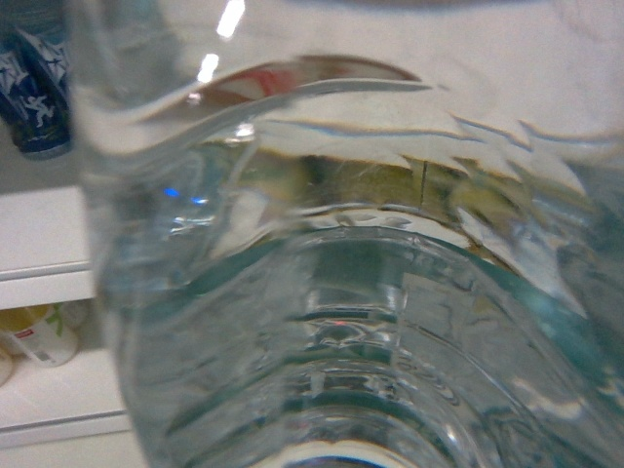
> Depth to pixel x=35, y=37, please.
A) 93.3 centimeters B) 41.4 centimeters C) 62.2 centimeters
B
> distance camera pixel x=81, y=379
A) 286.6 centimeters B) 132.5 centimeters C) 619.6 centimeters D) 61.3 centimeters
D
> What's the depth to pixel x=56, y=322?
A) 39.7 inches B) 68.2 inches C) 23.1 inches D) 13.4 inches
C
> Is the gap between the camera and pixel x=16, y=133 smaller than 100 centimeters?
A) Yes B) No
A
